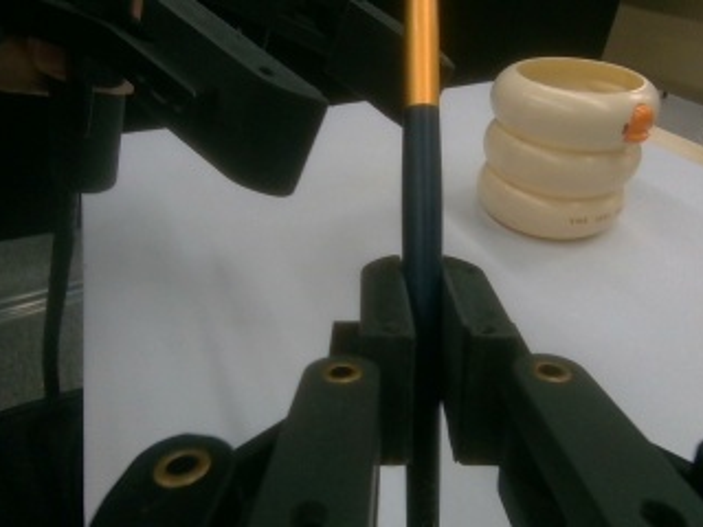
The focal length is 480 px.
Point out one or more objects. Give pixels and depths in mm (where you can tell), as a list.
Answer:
- holder (565, 148): 279 mm
- handle (422, 209)

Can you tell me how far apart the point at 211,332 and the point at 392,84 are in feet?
0.54

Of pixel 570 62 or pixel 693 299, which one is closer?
pixel 693 299

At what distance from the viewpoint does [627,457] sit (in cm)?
4.9

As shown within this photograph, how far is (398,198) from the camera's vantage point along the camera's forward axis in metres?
0.36

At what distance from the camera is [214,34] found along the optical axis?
0.307 ft

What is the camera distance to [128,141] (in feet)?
1.43

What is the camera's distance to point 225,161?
0.10 m

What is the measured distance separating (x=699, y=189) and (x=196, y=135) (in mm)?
421

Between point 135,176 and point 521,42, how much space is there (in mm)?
951

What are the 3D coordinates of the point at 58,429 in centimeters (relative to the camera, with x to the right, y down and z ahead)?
(-18.8, 10.7, 31.4)

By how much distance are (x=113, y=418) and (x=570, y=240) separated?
0.945 feet

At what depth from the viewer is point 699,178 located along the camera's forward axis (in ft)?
1.27

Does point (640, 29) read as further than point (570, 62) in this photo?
Yes

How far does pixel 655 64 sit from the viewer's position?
4.924 feet

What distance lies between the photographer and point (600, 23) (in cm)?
110.4

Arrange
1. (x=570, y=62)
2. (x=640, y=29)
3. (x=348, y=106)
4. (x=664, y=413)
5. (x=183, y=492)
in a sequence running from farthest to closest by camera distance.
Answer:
(x=640, y=29)
(x=348, y=106)
(x=570, y=62)
(x=664, y=413)
(x=183, y=492)

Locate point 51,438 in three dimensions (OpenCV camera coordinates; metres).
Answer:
(-0.187, 0.109, 0.306)
